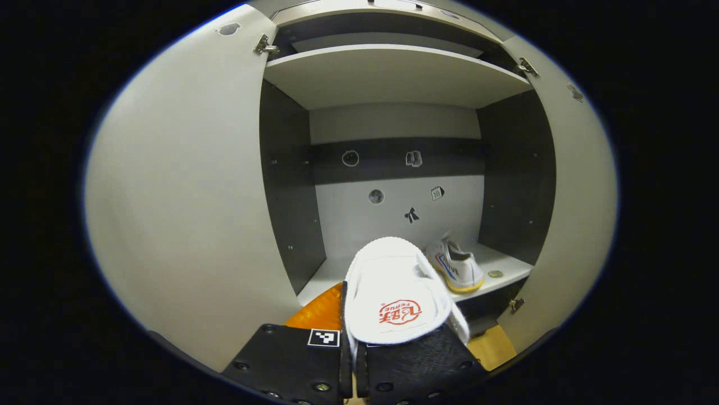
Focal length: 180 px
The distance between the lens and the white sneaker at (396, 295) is 10 cm.
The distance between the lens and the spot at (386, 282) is 12 cm.
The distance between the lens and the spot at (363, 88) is 30 cm.
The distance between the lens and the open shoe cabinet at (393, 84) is 28 cm.
